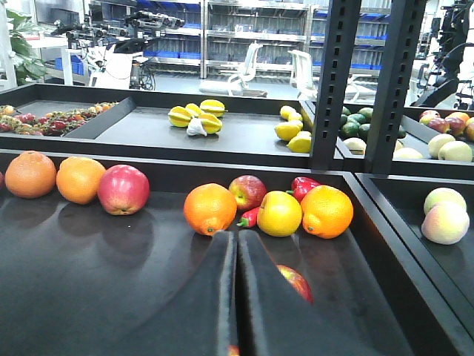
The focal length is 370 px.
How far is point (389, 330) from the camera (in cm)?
47.6
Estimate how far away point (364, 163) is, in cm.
87.2
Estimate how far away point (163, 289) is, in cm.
53.0
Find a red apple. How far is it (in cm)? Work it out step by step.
Position in the image: (124, 187)
Edges: (98, 189), (149, 189)
Size in pixels = 149 - 98 = 51 px
True size: about 9.3 cm
Depth = focal length * true size / size in pixels = 370 * 9.3 / 51 = 67.5 cm
